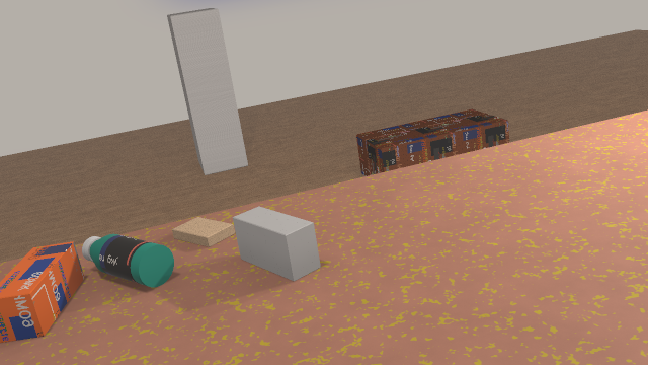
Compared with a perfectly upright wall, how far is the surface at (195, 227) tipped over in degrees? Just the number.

90

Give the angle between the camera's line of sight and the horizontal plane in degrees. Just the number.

18

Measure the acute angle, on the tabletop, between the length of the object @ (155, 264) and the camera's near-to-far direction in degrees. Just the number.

49

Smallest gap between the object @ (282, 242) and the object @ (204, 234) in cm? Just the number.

6.6

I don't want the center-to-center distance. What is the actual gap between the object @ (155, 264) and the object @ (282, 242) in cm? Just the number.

7.2

